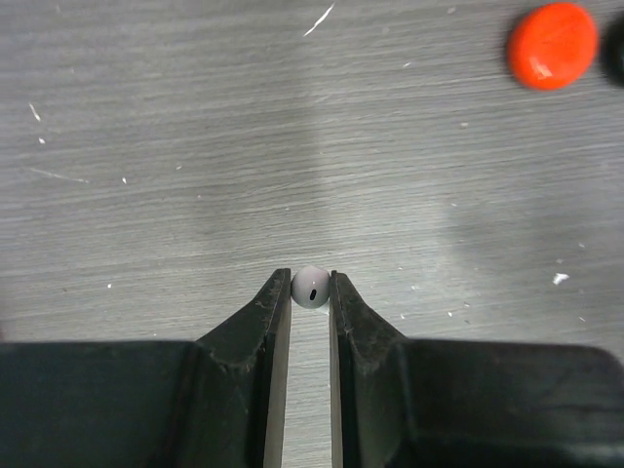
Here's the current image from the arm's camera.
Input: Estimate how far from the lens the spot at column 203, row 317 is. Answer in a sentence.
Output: From the viewpoint of this photo, the spot at column 203, row 317 is 0.265 metres away.
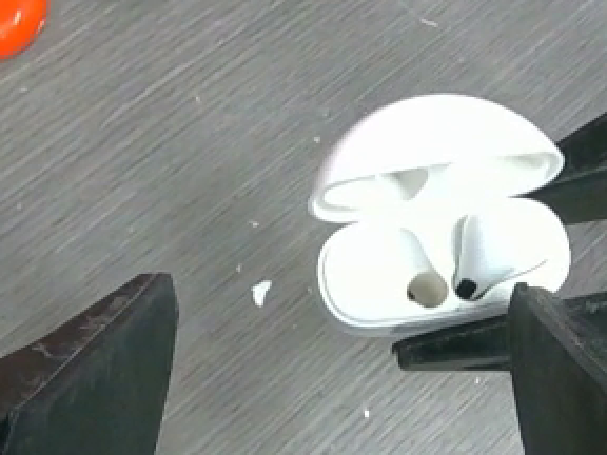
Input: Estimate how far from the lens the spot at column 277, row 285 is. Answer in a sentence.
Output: From the viewpoint of this photo, the spot at column 277, row 285 is 0.327 metres away.
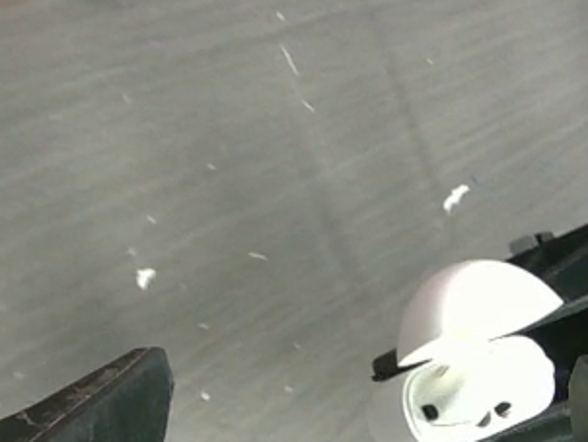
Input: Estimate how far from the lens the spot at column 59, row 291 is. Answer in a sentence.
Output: From the viewpoint of this photo, the spot at column 59, row 291 is 0.330 metres away.
